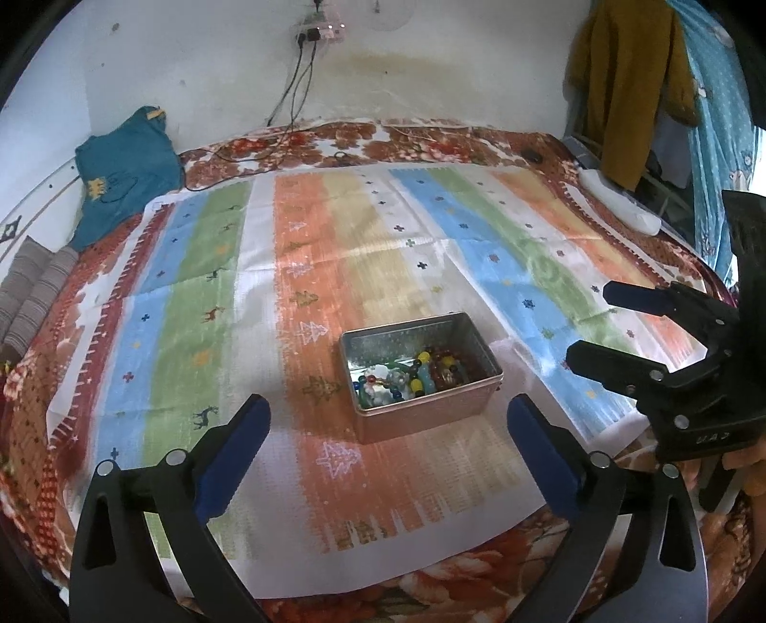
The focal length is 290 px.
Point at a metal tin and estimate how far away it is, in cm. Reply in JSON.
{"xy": [453, 331], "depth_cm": 32.9}
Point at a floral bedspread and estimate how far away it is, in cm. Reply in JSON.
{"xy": [514, 552], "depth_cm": 17.8}
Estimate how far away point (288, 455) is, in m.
0.25
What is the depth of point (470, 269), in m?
0.47
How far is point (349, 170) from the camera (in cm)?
74.1
